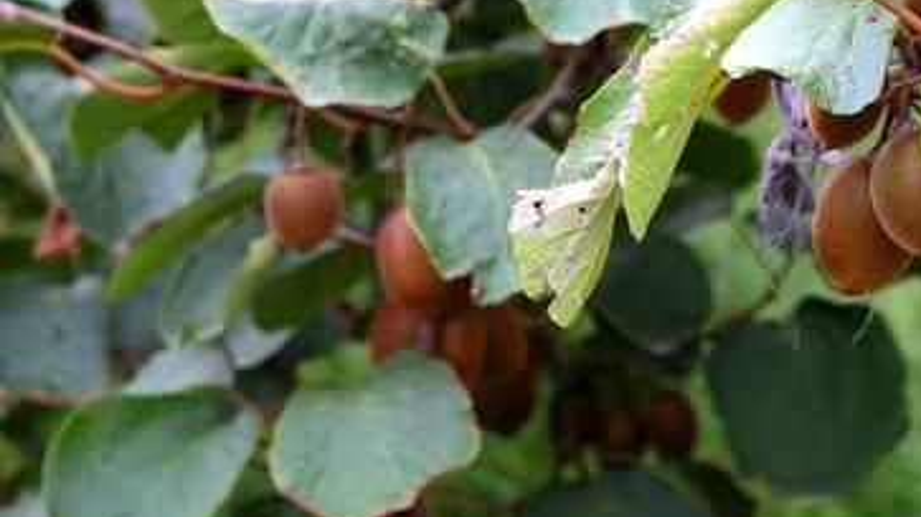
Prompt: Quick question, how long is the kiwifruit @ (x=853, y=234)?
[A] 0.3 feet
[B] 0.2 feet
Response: B

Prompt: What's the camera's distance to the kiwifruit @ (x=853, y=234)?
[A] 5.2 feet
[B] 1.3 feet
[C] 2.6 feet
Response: A

